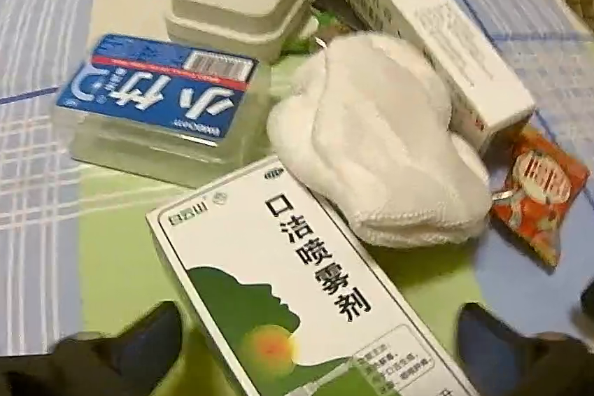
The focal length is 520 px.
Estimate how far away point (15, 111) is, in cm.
22.3
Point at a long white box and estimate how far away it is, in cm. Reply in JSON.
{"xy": [434, 33], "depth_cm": 21.2}
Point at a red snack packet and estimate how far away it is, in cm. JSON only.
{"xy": [542, 194], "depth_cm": 20.3}
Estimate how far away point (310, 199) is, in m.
0.17
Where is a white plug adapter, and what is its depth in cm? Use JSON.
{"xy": [234, 12], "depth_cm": 23.4}
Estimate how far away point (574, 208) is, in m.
0.22
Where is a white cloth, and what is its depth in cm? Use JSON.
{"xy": [385, 152], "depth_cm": 16.0}
